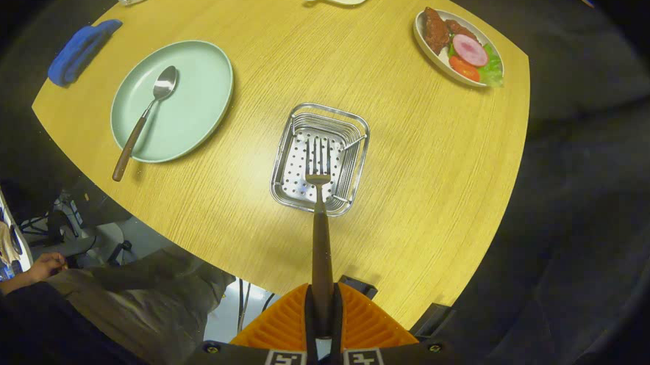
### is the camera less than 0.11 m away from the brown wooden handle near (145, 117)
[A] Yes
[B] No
[B] No

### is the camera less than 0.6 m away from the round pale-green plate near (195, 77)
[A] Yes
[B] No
[A] Yes

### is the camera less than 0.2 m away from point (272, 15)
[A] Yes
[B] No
[B] No

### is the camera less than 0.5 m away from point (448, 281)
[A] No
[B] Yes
[B] Yes

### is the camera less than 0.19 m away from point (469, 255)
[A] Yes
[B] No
[B] No

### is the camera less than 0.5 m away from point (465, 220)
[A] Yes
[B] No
[A] Yes

